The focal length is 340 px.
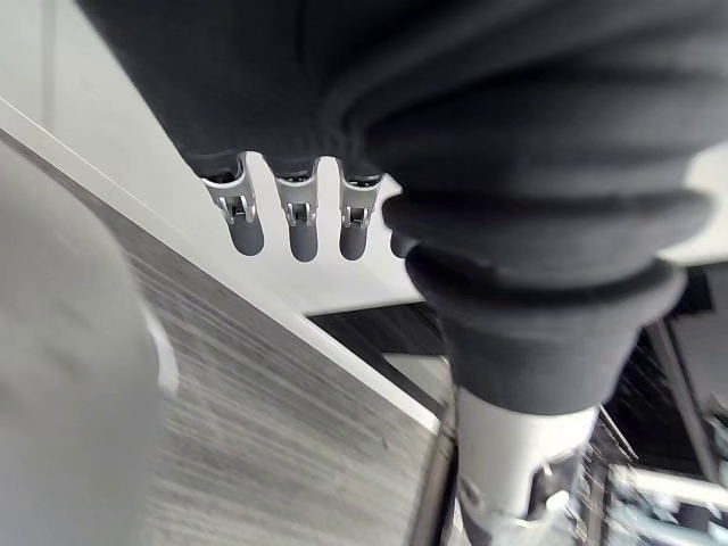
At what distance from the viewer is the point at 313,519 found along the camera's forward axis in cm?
63.6

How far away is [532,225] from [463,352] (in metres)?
0.03

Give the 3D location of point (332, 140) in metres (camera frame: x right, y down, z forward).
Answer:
(-0.008, -0.028, 0.068)

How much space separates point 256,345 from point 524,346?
26.71 inches

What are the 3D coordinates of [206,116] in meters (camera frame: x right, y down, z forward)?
(-0.032, -0.032, 0.066)

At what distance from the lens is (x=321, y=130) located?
6.5cm

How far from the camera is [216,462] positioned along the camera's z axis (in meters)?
0.56

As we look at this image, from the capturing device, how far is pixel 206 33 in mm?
48

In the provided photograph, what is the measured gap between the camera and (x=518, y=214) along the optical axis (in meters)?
0.04

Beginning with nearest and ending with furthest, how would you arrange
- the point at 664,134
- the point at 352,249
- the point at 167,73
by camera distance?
1. the point at 664,134
2. the point at 167,73
3. the point at 352,249

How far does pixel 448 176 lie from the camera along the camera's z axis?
0.05 meters

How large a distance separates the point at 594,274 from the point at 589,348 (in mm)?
15

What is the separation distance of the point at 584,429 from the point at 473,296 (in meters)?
0.04

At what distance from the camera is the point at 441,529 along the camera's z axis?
3.47 inches

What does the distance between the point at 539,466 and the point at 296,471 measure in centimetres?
65.7

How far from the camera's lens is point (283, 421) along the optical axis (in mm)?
633

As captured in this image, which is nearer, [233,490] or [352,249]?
[352,249]

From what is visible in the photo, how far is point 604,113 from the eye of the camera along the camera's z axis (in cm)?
3.5

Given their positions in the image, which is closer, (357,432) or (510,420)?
(510,420)

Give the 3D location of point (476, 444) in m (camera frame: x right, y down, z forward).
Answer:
(0.021, 0.032, 0.069)

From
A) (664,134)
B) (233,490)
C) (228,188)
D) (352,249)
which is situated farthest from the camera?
(233,490)

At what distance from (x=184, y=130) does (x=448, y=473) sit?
10.6 centimetres

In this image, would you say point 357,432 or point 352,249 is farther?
point 357,432
